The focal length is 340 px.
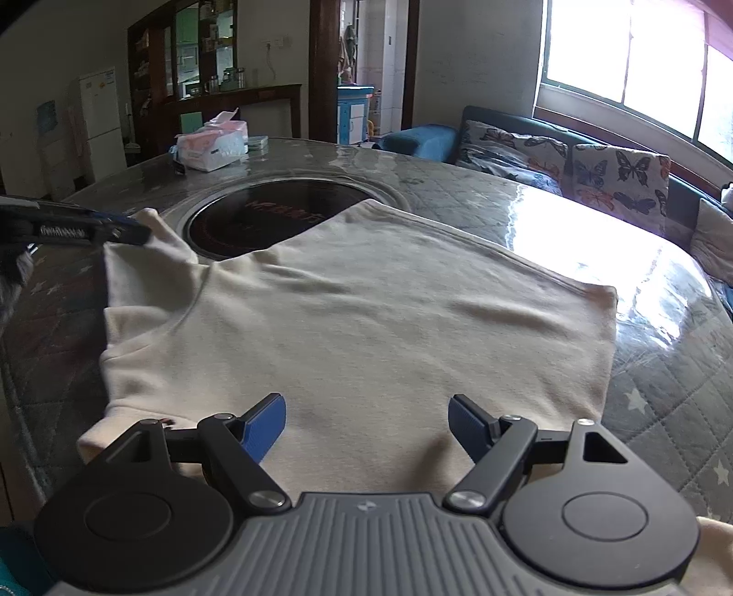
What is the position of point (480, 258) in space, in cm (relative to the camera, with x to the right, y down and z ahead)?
(10.0, -5.3, 28.5)

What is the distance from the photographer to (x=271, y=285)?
24.2cm

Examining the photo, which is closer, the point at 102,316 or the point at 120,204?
the point at 102,316

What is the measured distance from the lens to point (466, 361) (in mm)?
193

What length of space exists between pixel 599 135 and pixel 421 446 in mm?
2494

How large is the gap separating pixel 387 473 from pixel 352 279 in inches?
6.02

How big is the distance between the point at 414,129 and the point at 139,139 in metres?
3.929

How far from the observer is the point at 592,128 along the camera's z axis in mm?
1634

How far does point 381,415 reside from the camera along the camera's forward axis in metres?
0.162

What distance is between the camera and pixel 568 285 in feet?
0.857

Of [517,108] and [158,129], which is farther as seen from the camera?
[158,129]

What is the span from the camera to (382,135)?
13.066 feet

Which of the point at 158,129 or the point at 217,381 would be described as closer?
the point at 217,381

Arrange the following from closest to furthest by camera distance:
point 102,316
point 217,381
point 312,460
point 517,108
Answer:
point 312,460 → point 217,381 → point 102,316 → point 517,108

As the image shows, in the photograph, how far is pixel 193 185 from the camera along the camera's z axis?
45.9cm

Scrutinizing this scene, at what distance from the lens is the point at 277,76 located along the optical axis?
2.149m

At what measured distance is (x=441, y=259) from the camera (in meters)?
0.282

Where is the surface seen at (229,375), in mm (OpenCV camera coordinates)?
(-75, 31, 174)

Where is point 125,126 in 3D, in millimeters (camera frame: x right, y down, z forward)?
(-3148, -2504, 3039)

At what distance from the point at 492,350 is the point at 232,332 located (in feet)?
0.529

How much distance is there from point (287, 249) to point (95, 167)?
427.2 centimetres

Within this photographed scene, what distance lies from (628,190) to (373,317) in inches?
74.12

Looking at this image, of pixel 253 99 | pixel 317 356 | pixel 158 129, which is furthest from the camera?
pixel 158 129
